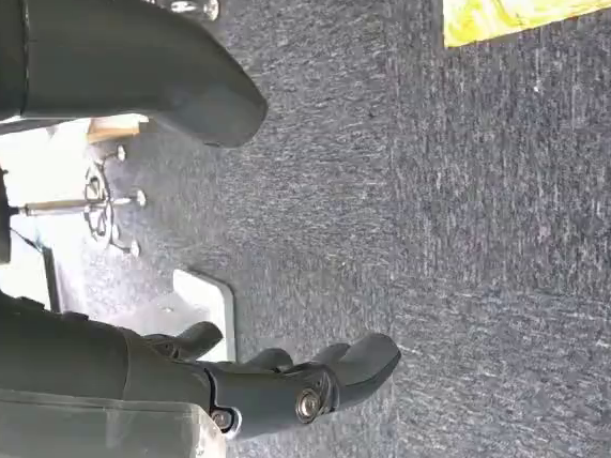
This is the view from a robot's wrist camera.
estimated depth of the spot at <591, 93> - 0.480 m.
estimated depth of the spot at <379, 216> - 0.691 m.
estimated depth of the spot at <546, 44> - 0.502 m.
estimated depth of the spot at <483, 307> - 0.591 m.
